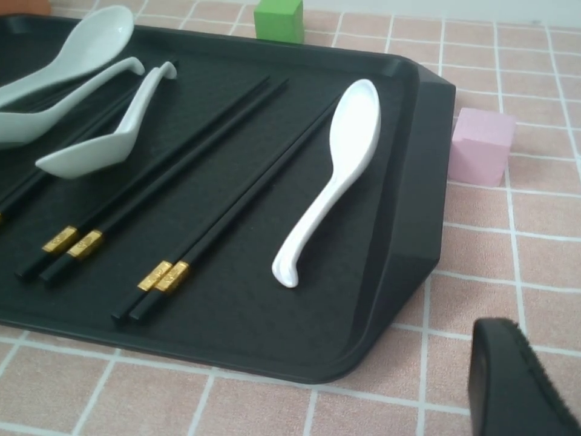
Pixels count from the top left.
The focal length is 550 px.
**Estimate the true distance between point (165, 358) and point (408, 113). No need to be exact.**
Looks like 24 centimetres.

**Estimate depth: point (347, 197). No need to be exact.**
Around 36 centimetres.

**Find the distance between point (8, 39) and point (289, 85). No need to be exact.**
That's roughly 28 centimetres.

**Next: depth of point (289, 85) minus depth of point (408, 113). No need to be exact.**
By about 8 centimetres.

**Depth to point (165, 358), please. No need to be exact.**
29 centimetres, roughly.

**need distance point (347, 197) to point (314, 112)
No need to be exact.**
Around 11 centimetres, point to point.

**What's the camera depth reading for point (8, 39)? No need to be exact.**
Roughly 55 centimetres.

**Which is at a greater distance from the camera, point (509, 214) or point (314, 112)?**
point (314, 112)

